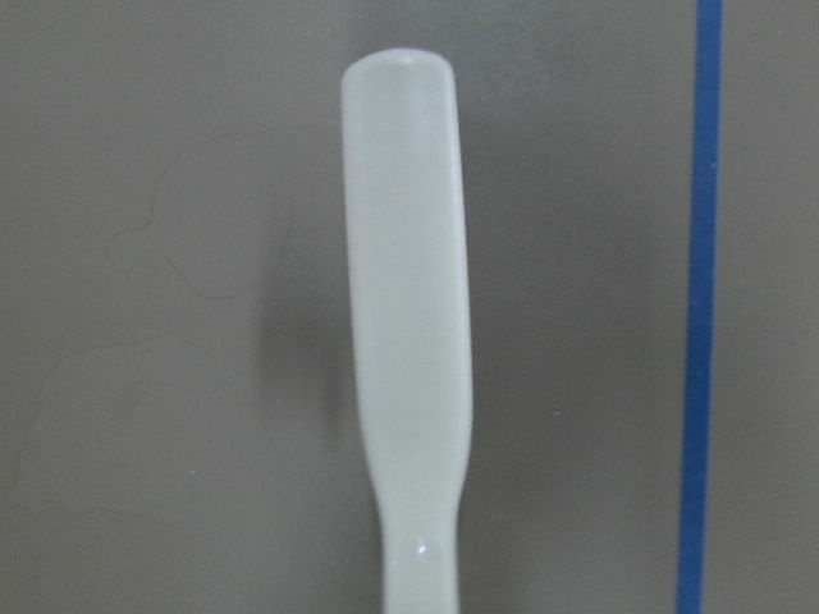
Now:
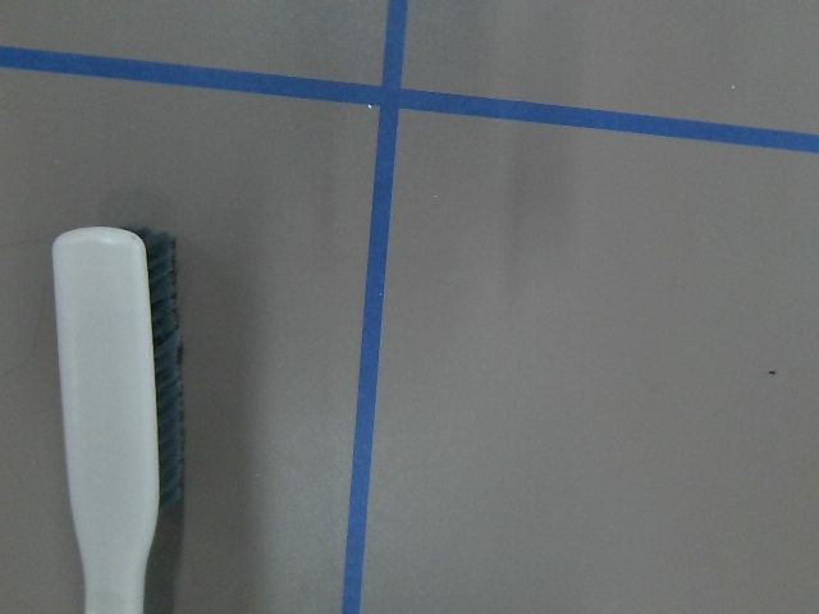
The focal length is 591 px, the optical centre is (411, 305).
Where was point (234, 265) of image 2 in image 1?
[521, 136]
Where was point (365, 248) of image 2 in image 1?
[689, 104]
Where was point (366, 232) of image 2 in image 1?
[690, 82]
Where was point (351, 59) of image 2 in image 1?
out of view
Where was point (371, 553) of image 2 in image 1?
[717, 520]
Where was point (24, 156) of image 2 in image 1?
[272, 23]
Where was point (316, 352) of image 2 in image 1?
[630, 243]
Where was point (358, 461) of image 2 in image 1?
[693, 390]
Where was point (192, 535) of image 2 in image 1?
[474, 491]
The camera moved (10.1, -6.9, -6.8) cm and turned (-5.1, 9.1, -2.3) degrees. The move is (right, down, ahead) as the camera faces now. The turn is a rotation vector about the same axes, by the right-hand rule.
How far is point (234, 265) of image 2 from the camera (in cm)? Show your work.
Same point in image 1: (521, 136)
Lens distortion: small
Corrected for the turn = (521, 136) rotated by (5.1, -9.1, 2.3) degrees = (435, 84)
Shift in x = 435 - 234 = 201 px
Pixels from centre = 435 - 411 = 24 px
Depth = (focal length * move right - pixels from centre * move ahead) / shift = (591 * 10.1 - 24 * (-6.8)) / 201 = (5969.1 - (-163.2)) / 201 = 6132.3 / 201 = 30.5 cm
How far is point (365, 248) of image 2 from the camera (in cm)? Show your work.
Same point in image 1: (689, 104)
Lens distortion: small
Corrected for the turn = (689, 104) rotated by (5.1, -9.1, 2.3) degrees = (597, 67)
Shift in x = 597 - 365 = 232 px
Pixels from centre = 597 - 411 = 186 px
Depth = (focal length * move right - pixels from centre * move ahead) / shift = (591 * 10.1 - 186 * (-6.8)) / 232 = (5969.1 - (-1264.8)) / 232 = 7233.9 / 232 = 31.2 cm
